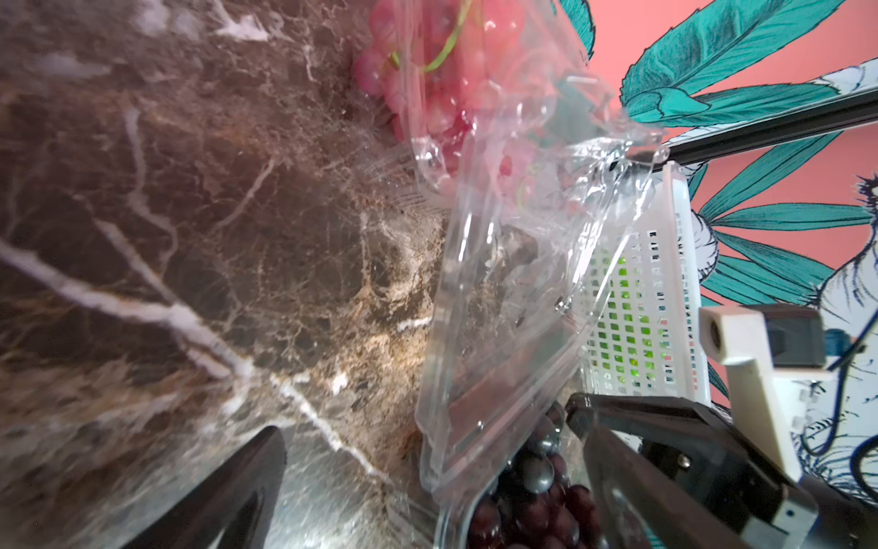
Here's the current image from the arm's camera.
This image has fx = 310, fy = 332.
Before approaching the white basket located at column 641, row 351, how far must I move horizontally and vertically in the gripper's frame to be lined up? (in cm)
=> right: 20.6, down: 11.8
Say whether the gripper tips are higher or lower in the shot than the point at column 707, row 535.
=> higher
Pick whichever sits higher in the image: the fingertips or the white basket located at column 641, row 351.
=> the white basket located at column 641, row 351
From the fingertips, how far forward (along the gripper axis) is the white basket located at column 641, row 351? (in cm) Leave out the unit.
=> 17.1
